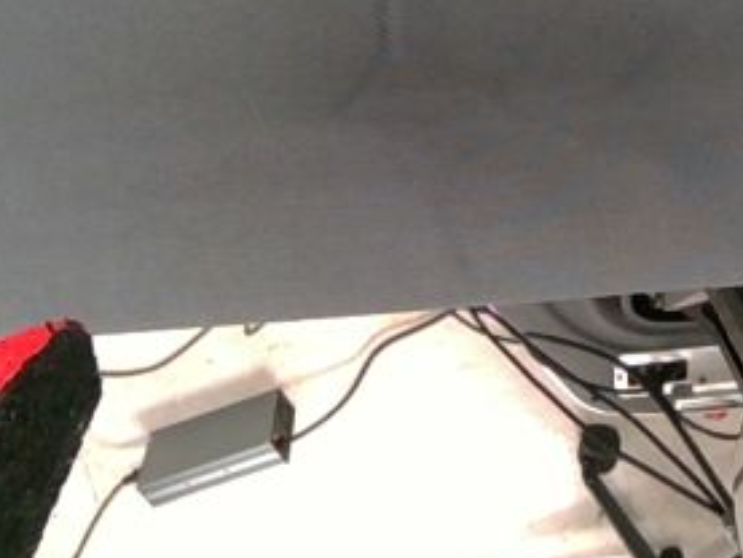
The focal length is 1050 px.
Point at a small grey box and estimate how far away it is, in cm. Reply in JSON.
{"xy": [210, 449], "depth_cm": 139.8}
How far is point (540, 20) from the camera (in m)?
0.194
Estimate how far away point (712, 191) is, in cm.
21.8
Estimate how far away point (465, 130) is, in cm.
20.5
